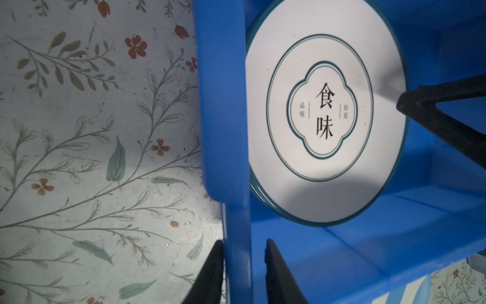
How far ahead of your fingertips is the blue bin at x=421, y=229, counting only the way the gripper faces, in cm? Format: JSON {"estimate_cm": 5.3}
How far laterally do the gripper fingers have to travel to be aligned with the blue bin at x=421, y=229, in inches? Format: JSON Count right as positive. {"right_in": 6.9}
